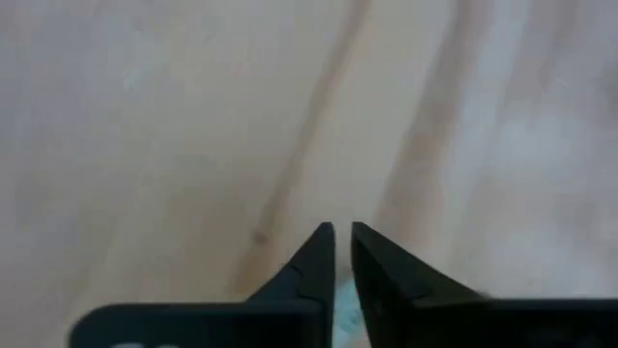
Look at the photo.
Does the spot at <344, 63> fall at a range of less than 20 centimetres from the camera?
yes
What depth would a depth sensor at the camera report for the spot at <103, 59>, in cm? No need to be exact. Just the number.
11
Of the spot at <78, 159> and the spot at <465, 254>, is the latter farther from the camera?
yes
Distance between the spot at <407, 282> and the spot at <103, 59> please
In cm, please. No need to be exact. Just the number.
12
